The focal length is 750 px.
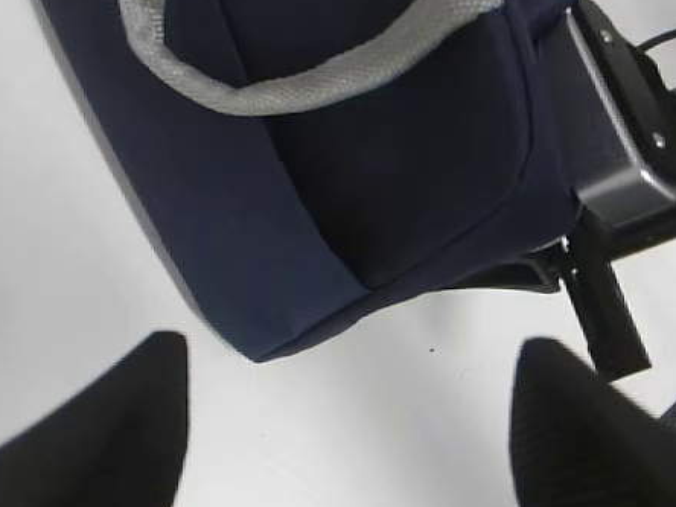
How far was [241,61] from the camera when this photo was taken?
260 mm

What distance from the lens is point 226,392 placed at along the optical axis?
35.2 centimetres

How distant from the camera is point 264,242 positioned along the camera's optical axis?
29.4cm

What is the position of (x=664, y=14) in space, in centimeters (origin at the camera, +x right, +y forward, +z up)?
(21.8, 49.3, 15.9)

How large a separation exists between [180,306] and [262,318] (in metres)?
0.055

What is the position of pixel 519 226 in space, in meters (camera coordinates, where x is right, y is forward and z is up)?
(0.054, 0.224, 0.008)

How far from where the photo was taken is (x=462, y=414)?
385 mm

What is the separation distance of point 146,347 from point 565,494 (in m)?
0.062

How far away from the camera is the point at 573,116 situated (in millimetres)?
226

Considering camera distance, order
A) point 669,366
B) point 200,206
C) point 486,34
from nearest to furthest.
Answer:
point 486,34 → point 200,206 → point 669,366

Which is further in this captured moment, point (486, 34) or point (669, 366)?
point (669, 366)

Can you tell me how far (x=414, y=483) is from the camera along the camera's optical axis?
14.54 inches

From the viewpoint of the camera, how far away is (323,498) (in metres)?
0.355

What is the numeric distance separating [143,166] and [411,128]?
156mm

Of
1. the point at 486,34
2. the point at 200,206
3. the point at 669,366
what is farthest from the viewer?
the point at 669,366

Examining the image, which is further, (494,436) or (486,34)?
(494,436)

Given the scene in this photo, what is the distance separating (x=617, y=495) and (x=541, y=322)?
333 millimetres

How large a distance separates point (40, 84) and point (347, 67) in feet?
0.651

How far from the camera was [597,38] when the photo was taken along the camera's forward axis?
0.224 meters

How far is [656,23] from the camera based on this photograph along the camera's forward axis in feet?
1.605

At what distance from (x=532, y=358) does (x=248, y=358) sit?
0.244 meters

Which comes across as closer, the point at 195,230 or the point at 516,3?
the point at 516,3

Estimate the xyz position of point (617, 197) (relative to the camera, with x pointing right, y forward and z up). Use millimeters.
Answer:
(85, 229, 17)
